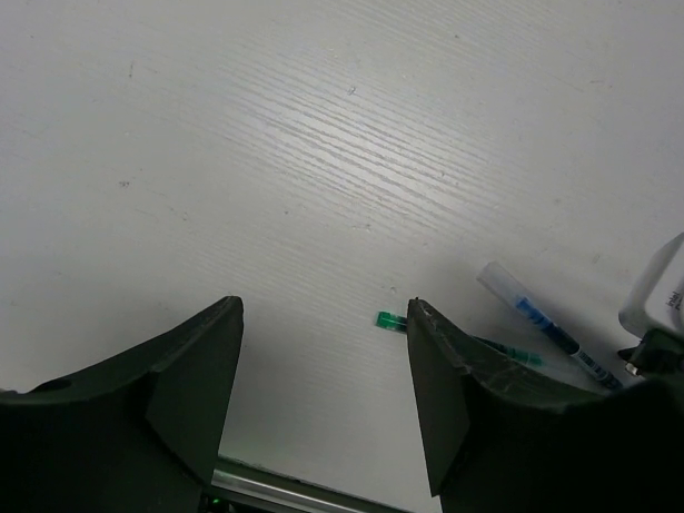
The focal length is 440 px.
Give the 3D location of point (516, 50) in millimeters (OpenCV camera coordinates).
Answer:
(110, -130, 274)

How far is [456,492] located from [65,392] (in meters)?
0.074

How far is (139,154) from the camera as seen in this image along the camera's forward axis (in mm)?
246

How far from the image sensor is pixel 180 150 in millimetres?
249

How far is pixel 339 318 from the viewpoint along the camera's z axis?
0.881 ft

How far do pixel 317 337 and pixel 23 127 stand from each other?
202 mm

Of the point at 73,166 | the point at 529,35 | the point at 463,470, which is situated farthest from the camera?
the point at 529,35

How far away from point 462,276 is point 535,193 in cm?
7.3

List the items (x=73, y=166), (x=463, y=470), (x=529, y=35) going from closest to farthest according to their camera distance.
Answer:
(x=463, y=470)
(x=73, y=166)
(x=529, y=35)

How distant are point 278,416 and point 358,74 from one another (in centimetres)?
21.3

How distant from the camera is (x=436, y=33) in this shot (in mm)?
266

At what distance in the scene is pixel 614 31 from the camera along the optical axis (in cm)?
28.3

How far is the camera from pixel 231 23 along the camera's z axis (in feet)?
0.815

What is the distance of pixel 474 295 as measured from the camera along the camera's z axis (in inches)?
11.04

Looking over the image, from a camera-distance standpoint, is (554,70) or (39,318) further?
(554,70)

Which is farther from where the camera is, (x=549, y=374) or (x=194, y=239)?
(x=549, y=374)

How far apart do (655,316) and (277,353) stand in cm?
19.1

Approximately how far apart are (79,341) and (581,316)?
316mm

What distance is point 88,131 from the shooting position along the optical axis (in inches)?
9.49

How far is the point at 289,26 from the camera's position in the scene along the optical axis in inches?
9.96

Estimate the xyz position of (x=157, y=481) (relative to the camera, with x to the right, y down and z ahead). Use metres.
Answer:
(-0.035, 0.043, 0.083)

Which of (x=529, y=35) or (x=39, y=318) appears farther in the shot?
(x=529, y=35)

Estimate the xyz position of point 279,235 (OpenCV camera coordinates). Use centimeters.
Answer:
(-3.7, -1.3, 26.0)
